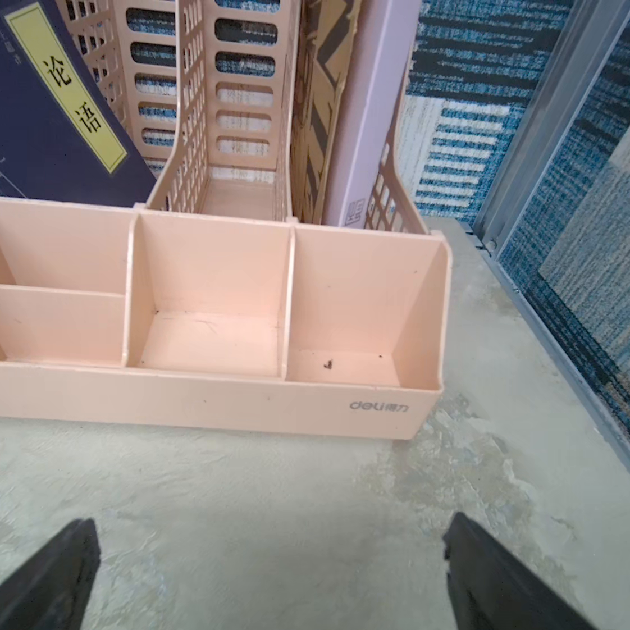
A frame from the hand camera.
**From the wrist camera view, how far is the peach organiser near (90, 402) from the fingertips? (Unit: m)**
~0.141 m

